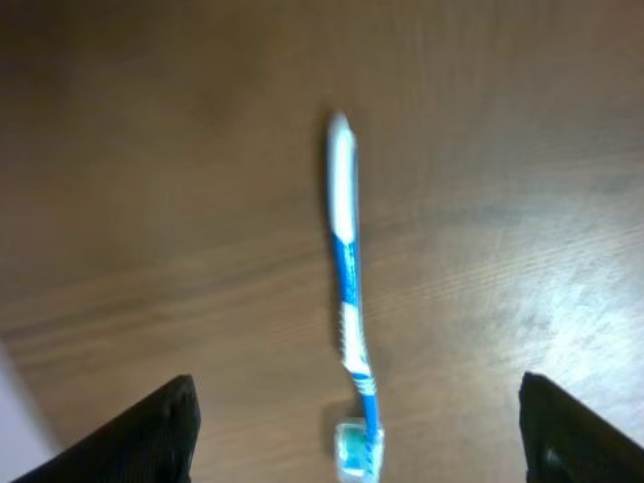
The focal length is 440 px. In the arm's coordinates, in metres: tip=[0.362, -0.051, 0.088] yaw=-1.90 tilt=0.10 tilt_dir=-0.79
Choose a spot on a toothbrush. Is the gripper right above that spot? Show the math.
Toothbrush: pixel (360, 435)
Where the gripper would land: (340, 249)
Error right in the picture: about 0.011 m
Error up in the picture: about -0.105 m
Picture right, in the arm's axes = (cos(yaw), sin(yaw)) = (cos(-1.90), sin(-1.90)) = (-0.323, -0.946)
Picture up, in the arm's axes = (-sin(yaw), cos(yaw)) = (0.946, -0.323)
Move = error right * picture right + error up * picture up = 0.011 * (-0.323, -0.946) + (-0.105) * (0.946, -0.323) = (-0.103, 0.024) m
Goal = tip + move = (0.362, -0.051) + (-0.103, 0.024) = (0.259, -0.027) m
Length of the move = sqrt((-0.103)^2 + 0.024^2) = 0.106 m
Lined up (within 0.02 m)? 0.106 >= 0.02, so no
